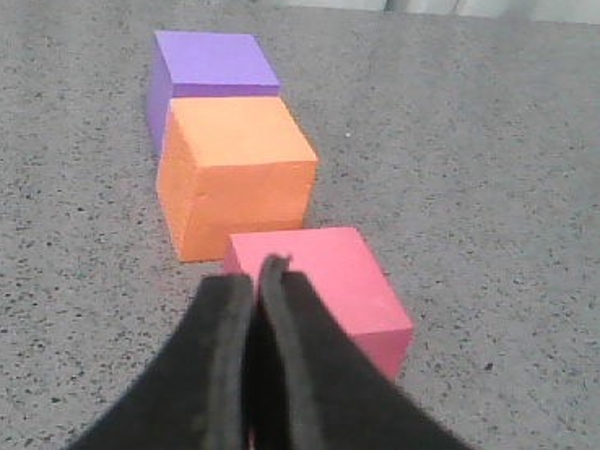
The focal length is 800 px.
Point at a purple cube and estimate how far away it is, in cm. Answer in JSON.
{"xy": [194, 62], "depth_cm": 44.3}
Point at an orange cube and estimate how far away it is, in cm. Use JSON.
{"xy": [238, 160], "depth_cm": 37.1}
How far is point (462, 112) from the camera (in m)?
0.573
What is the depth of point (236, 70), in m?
0.444
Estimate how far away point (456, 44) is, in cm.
67.0
